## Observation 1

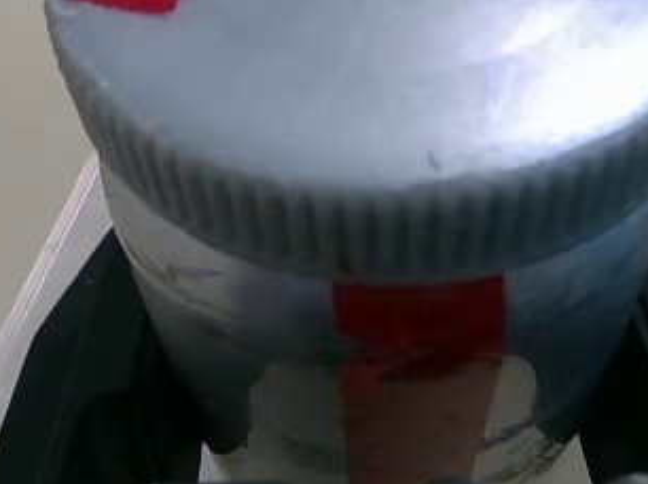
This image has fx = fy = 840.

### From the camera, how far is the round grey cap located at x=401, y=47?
The round grey cap located at x=401, y=47 has a depth from the camera of 5.9 centimeters.

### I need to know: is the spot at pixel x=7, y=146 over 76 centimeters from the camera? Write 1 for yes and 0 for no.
0

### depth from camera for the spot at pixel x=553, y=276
The estimated depth of the spot at pixel x=553, y=276 from the camera is 6.5 centimeters.

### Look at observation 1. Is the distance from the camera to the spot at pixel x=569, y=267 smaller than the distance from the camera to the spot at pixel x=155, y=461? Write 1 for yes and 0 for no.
1

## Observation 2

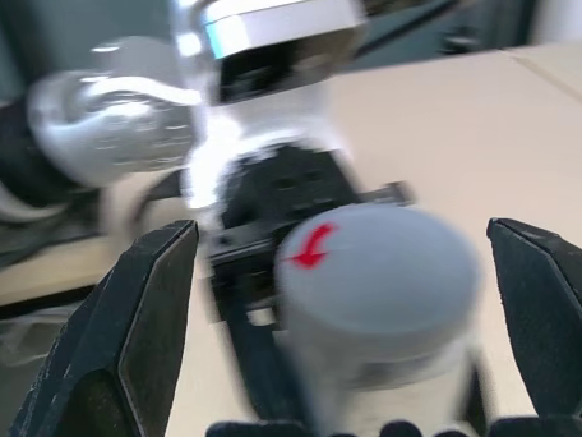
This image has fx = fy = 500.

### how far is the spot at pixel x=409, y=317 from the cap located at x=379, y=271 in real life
The direct distance between the cap located at x=379, y=271 and the spot at pixel x=409, y=317 works out to 1.4 centimeters.

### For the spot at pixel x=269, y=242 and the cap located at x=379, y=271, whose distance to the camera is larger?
Measured from the camera, the farther of the spot at pixel x=269, y=242 and the cap located at x=379, y=271 is the spot at pixel x=269, y=242.

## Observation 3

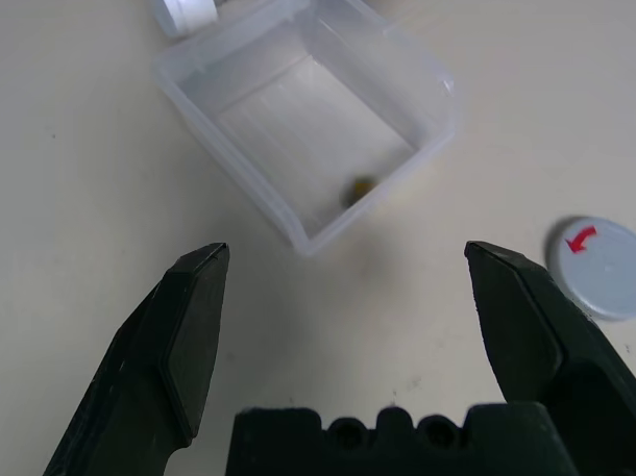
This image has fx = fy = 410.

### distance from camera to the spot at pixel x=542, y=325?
The distance between the lens and the spot at pixel x=542, y=325 is 8.2 centimeters.

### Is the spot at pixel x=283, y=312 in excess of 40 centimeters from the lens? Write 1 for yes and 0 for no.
0

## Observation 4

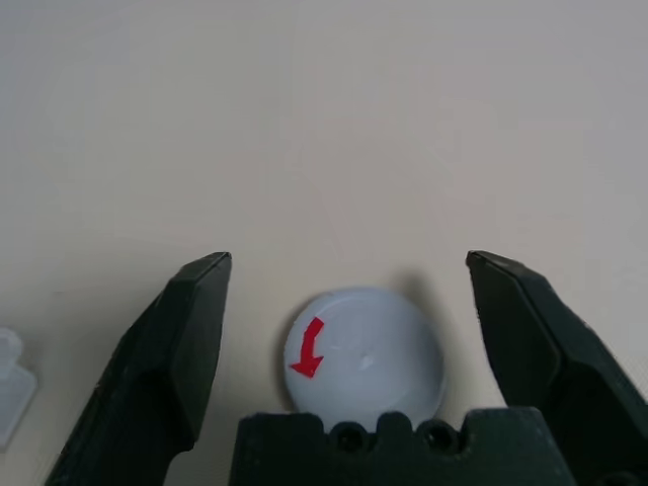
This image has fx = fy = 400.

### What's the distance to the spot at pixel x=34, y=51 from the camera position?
The range from the camera to the spot at pixel x=34, y=51 is 25.4 centimeters.

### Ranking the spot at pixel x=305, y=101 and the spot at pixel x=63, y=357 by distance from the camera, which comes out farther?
Between the spot at pixel x=305, y=101 and the spot at pixel x=63, y=357, the object deeper in the scene is the spot at pixel x=305, y=101.

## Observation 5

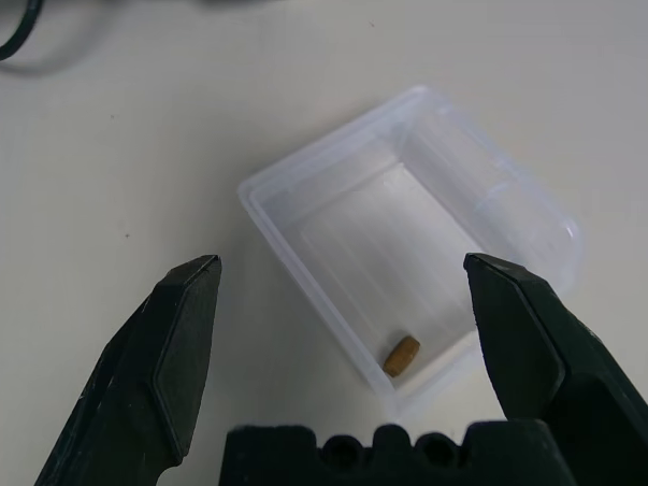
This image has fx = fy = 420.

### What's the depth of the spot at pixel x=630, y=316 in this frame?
Seen from the camera, the spot at pixel x=630, y=316 lies at a depth of 19.6 centimeters.

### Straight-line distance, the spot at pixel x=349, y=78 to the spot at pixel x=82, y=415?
The straight-line distance between the spot at pixel x=349, y=78 and the spot at pixel x=82, y=415 is 24.2 centimeters.

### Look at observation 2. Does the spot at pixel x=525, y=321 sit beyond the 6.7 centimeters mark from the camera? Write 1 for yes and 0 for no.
1

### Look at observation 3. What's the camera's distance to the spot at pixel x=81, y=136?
The spot at pixel x=81, y=136 sits 21.2 centimeters from the camera.

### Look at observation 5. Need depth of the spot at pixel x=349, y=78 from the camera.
Looking through the camera, the spot at pixel x=349, y=78 is about 26.4 centimeters away.

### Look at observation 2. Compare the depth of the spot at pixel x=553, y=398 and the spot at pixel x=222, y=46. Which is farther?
Of the spot at pixel x=553, y=398 and the spot at pixel x=222, y=46, the one with the larger depth is the spot at pixel x=222, y=46.

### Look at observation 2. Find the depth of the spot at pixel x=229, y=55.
Measured from the camera, the spot at pixel x=229, y=55 is 14.9 centimeters away.

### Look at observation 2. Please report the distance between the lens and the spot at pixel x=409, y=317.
The spot at pixel x=409, y=317 is at a depth of 11.6 centimeters.

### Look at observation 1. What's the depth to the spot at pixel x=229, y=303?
The spot at pixel x=229, y=303 is at a depth of 6.9 centimeters.

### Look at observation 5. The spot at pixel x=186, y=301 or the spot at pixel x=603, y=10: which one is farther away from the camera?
Given the spot at pixel x=186, y=301 and the spot at pixel x=603, y=10, the farther one from the lens is the spot at pixel x=603, y=10.

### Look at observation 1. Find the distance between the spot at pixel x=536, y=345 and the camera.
The distance from the camera to the spot at pixel x=536, y=345 is 7.3 centimeters.

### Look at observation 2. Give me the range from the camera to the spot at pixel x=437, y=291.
Measured from the camera, the spot at pixel x=437, y=291 is 11.9 centimeters away.

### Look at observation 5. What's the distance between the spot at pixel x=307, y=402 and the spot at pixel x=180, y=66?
The distance from the spot at pixel x=307, y=402 to the spot at pixel x=180, y=66 is 21.7 centimeters.

